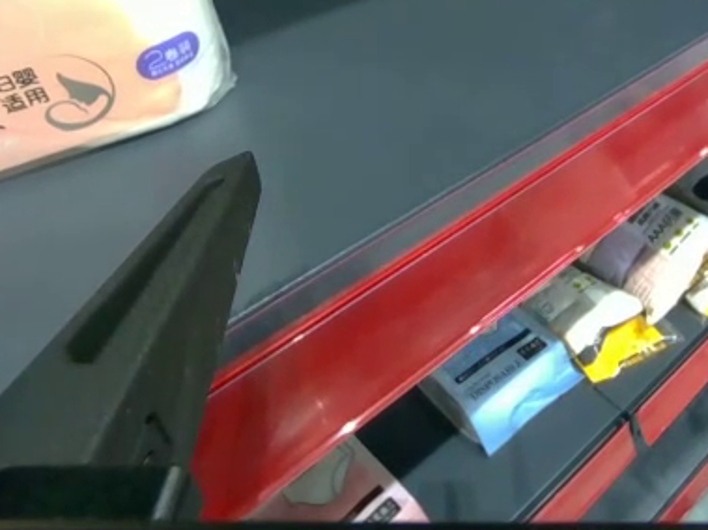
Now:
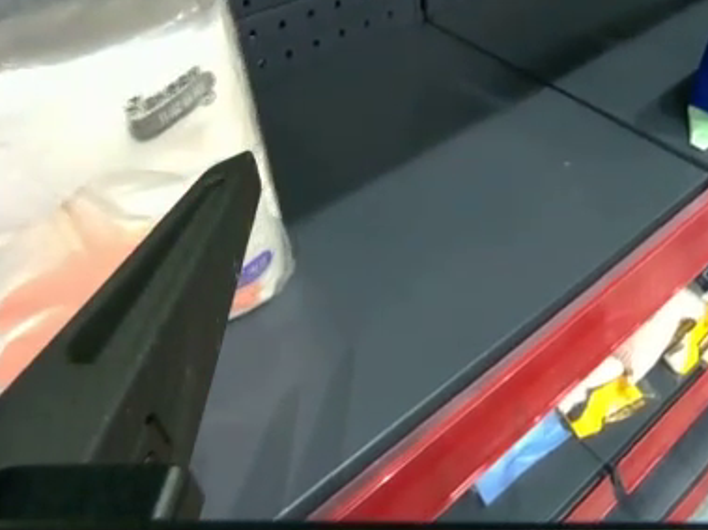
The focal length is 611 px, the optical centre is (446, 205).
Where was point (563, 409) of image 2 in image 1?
[574, 348]
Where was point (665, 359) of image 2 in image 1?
[688, 299]
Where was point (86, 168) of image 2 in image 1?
out of view
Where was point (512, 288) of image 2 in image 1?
[523, 98]
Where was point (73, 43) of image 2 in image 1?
out of view
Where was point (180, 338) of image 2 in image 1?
on the gripper
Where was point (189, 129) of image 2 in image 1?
out of view
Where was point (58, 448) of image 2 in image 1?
on the gripper
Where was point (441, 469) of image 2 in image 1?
[427, 312]
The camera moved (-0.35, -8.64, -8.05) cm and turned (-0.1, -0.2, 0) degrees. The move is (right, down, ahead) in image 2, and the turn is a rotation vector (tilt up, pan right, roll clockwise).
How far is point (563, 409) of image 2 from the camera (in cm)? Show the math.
Same point in image 1: (574, 348)
Lens distortion: small
Corrected for the turn = (574, 348) rotated by (0.1, 0.2, 0) degrees = (576, 347)
Disparity in y = 347 - 409 = -62 px
Pixels from centre = 347 - 205 = 142 px
Depth = (focal length * move down - pixels from centre * move ahead) / disparity = (611 * (-8.64) - 142 * (-8.05)) / (-62) = (-5279.04 - (-1143.1)) / (-62) = -4135.94 / (-62) = 66.7 cm
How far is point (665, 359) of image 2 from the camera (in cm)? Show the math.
Same point in image 1: (688, 299)
Lens distortion: small
Corrected for the turn = (688, 299) rotated by (0.1, 0.2, 0) degrees = (690, 298)
Disparity in y = 298 - 359 = -61 px
Pixels from centre = 298 - 205 = 93 px
Depth = (focal length * move down - pixels from centre * move ahead) / disparity = (611 * (-8.64) - 93 * (-8.05)) / (-61) = (-5279.04 - (-748.65)) / (-61) = -4530.39 / (-61) = 74.3 cm
